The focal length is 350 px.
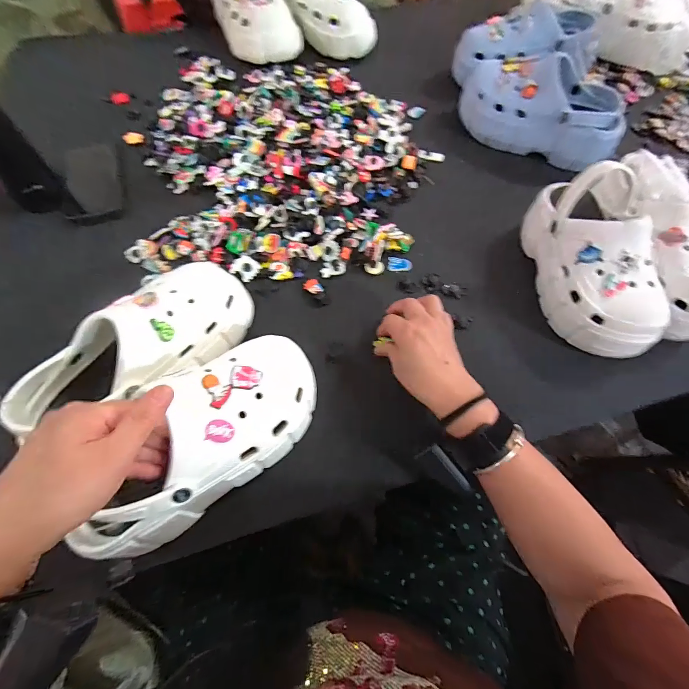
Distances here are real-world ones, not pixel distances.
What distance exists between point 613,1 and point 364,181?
58.7cm

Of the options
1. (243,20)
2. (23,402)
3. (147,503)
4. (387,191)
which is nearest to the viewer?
(147,503)

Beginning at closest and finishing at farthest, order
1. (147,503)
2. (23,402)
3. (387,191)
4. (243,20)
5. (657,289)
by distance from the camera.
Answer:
(147,503)
(23,402)
(657,289)
(387,191)
(243,20)

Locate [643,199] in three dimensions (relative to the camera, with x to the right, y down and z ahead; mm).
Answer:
(376, -181, 429)

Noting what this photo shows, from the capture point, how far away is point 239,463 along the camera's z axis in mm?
329

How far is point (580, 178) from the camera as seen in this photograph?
401mm

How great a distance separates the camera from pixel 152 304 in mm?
358

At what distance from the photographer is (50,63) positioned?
0.70 meters

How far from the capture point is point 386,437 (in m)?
0.40

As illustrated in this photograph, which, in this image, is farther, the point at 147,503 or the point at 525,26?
the point at 525,26

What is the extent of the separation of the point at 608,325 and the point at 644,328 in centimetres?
3.6

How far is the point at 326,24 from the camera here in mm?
698

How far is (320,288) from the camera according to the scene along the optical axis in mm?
480

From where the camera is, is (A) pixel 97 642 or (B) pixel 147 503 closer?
(B) pixel 147 503

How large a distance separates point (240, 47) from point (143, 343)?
64.8cm

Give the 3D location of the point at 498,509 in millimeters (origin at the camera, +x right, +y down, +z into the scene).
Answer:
(160, 171, 348)

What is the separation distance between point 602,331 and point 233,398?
1.340ft

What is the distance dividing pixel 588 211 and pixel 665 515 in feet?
2.28

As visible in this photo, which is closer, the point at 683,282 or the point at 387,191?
the point at 683,282

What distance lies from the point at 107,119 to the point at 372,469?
70.7 cm

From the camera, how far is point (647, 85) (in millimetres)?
683

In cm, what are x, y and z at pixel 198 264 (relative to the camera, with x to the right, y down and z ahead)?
(-17.3, -9.4, 43.6)

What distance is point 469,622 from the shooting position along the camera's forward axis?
433 mm
